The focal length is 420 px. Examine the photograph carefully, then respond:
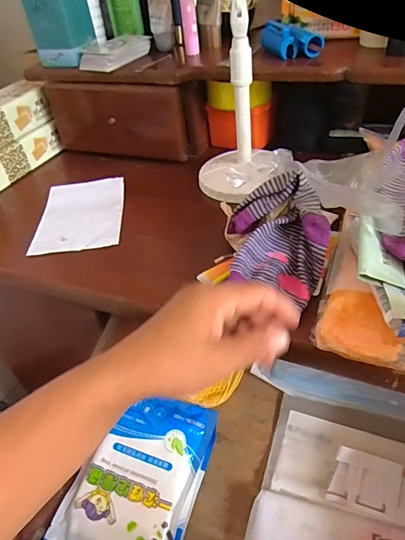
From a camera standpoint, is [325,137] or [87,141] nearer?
[325,137]

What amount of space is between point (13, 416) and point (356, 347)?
24.6 centimetres

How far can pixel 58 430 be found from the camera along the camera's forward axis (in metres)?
0.247

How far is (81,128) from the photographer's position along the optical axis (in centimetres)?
69.7

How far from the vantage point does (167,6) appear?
0.544 meters

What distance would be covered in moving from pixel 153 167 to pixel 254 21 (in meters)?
0.259

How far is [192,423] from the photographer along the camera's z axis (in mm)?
463

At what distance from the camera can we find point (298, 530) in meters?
0.398

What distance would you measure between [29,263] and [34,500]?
0.912 feet

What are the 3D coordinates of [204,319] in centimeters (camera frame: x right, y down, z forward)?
(0.1, 3.1, 26.3)

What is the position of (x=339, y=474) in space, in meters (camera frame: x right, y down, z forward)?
(0.137, 0.206, 0.419)

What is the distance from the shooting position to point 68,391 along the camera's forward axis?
25.2 cm

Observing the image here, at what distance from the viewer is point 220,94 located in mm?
565

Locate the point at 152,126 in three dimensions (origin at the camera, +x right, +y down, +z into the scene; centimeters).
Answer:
(-6.8, -19.5, 56.7)

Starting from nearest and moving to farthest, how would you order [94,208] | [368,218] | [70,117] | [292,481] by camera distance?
[368,218] → [292,481] → [94,208] → [70,117]

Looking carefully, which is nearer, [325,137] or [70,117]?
[325,137]

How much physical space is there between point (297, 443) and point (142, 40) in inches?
21.76

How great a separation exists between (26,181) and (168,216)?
0.259m

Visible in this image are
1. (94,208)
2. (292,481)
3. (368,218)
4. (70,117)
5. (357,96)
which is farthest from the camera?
(70,117)

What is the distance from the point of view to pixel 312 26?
0.530 meters

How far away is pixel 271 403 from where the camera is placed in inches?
19.08

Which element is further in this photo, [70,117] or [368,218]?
[70,117]

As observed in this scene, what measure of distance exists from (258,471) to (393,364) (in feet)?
0.707
